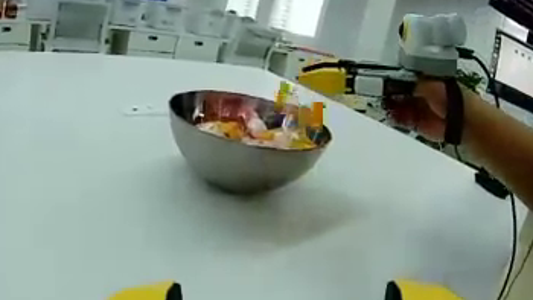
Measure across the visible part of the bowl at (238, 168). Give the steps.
Actual size ≈ 15.6 cm
Opposite edges: (173, 129), (317, 160)
Apparent size = √((317 − 173)² + (160 − 129)²) = 147 px
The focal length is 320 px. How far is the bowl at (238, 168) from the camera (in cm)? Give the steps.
Distance from the camera = focal length × actual size ÷ apparent size = 320 × 15.6 ÷ 147 = 34.0 cm
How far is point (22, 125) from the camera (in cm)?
36.7
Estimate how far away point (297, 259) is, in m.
0.291
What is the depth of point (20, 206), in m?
0.229
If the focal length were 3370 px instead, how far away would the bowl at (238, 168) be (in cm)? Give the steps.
Distance from the camera = focal length × actual size ÷ apparent size = 3370 × 15.6 ÷ 147 = 357.6 cm
